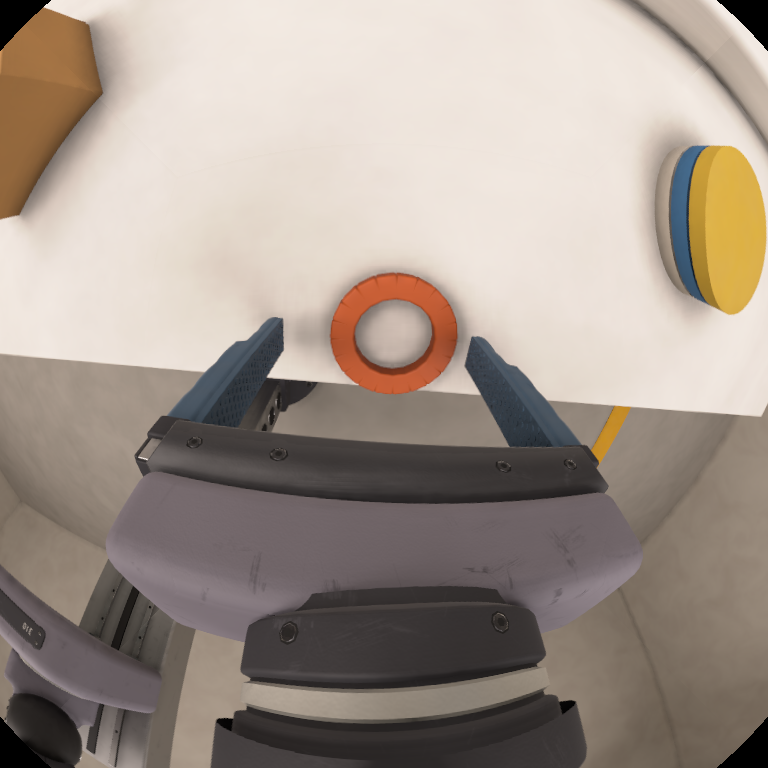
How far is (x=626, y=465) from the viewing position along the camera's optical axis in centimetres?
151.9

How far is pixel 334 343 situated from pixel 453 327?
0.275 ft

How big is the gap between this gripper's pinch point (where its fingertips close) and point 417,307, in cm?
3.9

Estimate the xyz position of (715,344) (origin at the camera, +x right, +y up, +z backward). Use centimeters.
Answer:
(44.1, 5.3, -23.2)

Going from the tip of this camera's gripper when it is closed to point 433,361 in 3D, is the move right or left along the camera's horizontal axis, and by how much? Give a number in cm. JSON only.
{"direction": "right", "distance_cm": 4.0}

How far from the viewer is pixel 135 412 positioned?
1.183m

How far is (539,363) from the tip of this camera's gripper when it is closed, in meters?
0.142

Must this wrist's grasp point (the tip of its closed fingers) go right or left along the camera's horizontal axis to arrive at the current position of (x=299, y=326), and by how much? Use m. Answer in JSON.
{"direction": "left", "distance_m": 0.058}

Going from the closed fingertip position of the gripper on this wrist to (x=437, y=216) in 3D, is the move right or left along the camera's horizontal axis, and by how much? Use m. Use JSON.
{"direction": "right", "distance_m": 0.040}

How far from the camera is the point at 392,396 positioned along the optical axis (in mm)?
1181

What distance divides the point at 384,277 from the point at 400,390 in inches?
3.36

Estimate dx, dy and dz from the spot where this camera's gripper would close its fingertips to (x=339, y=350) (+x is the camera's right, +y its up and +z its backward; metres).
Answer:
(-0.027, -0.005, -0.007)

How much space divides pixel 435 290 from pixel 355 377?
0.278 feet

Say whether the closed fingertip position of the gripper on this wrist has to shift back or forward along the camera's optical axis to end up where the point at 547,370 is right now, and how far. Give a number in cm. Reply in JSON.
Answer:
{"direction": "forward", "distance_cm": 3.7}

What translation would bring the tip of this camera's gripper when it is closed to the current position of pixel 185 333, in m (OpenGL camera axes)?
(-0.159, 0.013, -0.007)

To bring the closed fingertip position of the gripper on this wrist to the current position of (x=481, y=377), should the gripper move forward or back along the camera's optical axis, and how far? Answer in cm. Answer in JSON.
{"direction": "back", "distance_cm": 2.2}

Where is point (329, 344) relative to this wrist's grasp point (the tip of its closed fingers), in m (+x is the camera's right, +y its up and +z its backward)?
(-0.036, 0.001, -0.019)

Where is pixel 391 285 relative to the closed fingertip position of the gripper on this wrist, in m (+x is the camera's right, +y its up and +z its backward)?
(0.009, 0.035, 0.014)

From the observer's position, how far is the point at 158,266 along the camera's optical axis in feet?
0.604

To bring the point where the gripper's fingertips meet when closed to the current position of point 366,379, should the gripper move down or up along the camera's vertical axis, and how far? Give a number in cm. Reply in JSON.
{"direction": "down", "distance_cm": 2.5}
